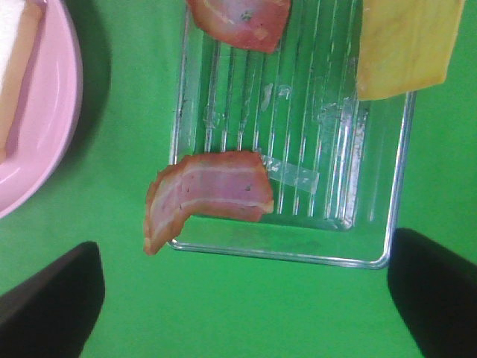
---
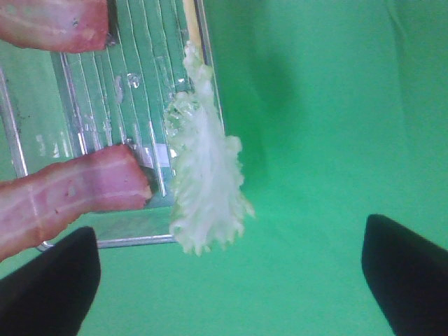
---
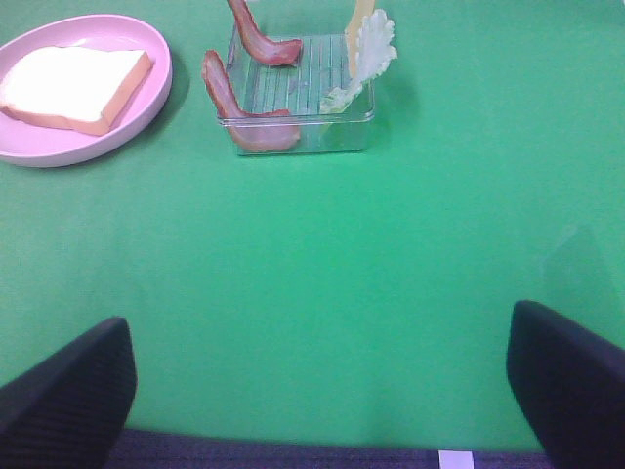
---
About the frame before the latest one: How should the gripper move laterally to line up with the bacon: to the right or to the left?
left
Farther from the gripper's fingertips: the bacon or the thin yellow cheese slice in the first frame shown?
the thin yellow cheese slice
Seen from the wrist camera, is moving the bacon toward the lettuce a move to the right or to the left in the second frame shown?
right
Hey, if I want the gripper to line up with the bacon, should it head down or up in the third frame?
up
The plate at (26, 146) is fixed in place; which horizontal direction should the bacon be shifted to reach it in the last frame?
left
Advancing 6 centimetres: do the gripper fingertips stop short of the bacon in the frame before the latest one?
yes
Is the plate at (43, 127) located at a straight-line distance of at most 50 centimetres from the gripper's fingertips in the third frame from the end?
yes
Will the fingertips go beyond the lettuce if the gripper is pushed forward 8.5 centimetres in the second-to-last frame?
yes
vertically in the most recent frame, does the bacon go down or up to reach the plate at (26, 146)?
down
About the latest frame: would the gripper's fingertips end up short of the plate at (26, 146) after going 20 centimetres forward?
yes
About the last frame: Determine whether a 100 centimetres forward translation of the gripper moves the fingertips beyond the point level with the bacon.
yes
